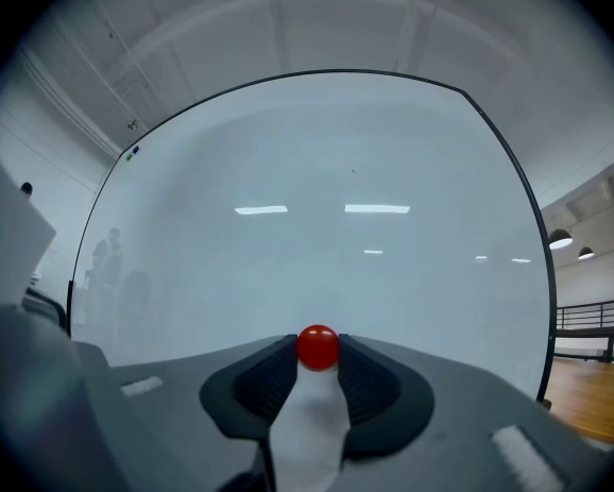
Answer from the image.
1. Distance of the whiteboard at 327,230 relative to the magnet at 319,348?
Around 89 mm.
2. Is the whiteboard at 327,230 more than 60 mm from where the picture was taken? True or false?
True.
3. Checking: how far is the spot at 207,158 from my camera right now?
Around 190 mm.
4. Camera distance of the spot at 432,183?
Around 124 mm.
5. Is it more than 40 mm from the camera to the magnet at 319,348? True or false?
True.
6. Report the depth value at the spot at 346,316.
Around 106 mm.
